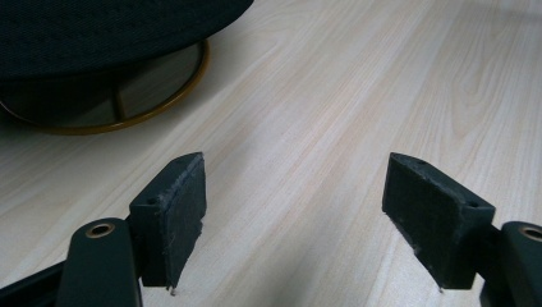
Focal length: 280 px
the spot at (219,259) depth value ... 5.5 inches
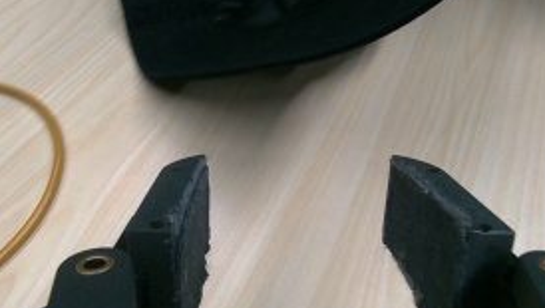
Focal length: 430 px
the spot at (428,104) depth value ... 11.1 inches
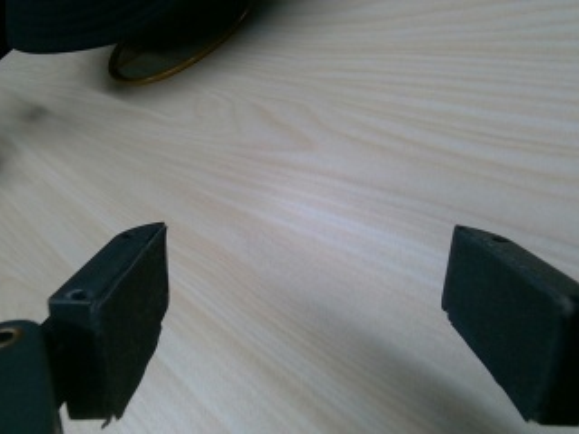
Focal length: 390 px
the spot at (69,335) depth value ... 2.5 inches
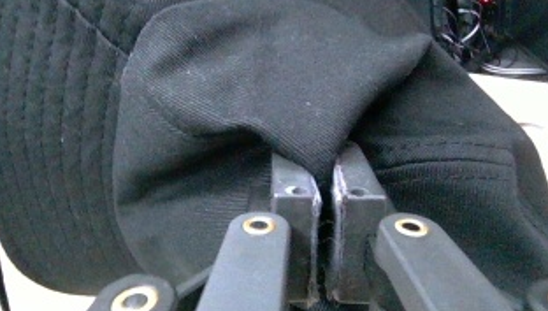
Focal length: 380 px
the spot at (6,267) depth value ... 18.4 inches
